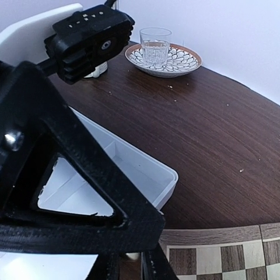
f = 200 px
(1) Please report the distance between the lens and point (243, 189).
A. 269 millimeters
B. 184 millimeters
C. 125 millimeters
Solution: A
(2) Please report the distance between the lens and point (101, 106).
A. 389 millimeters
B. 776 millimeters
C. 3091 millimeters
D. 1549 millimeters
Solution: A
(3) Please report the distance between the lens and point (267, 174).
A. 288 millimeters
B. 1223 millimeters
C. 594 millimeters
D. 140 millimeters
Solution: A
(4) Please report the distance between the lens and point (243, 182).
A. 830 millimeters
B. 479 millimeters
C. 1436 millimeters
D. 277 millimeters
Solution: D
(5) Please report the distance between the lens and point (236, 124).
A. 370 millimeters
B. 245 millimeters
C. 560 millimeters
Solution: A
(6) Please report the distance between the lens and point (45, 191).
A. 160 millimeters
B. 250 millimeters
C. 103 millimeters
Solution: B
